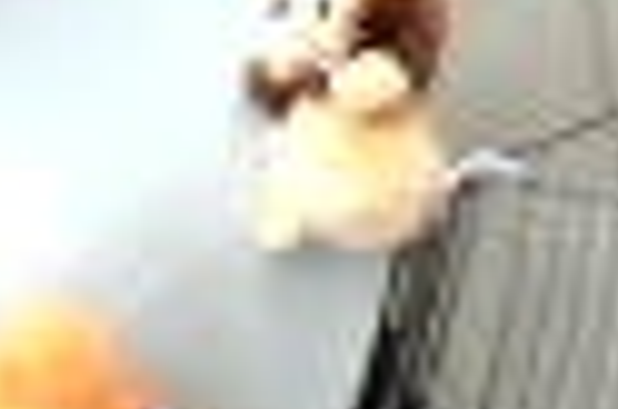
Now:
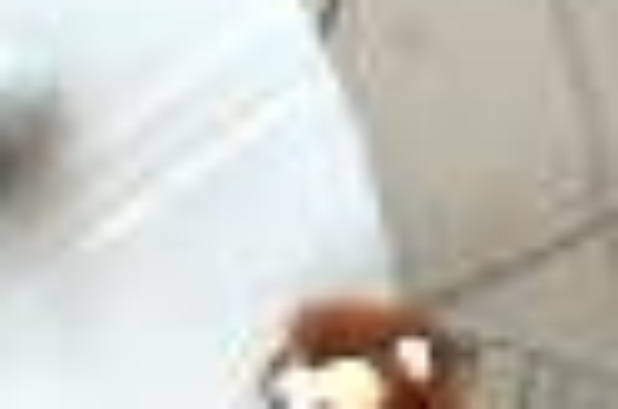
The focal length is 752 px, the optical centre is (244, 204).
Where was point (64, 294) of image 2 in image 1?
out of view
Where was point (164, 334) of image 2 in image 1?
out of view
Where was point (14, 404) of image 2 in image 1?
out of view
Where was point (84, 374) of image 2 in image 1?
out of view
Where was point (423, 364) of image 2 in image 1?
out of view
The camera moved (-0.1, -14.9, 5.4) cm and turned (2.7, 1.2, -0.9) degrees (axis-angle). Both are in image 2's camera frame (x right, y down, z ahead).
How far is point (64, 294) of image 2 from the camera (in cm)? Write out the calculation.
Match in image 1: out of view, so can't triangulate
Depth ≈ 26.6 cm
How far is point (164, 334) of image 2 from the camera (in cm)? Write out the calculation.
Match in image 1: out of view, so can't triangulate
Depth ≈ 28.4 cm
